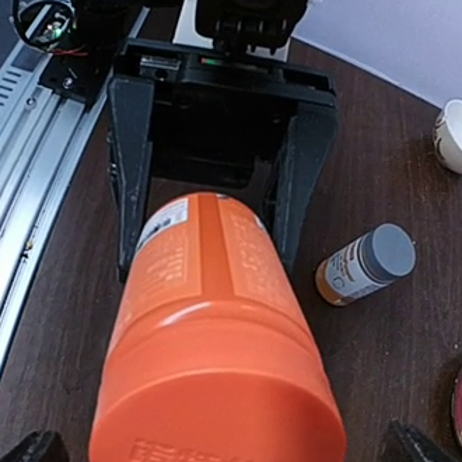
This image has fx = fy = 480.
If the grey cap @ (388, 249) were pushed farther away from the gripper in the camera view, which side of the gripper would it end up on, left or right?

Right.

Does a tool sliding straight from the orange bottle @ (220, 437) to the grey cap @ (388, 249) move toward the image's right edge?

Yes.

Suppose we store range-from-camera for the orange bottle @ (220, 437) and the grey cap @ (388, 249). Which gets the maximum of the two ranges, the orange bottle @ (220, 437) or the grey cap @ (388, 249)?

The grey cap.

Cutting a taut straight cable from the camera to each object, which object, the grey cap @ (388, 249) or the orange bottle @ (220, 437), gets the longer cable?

The grey cap.

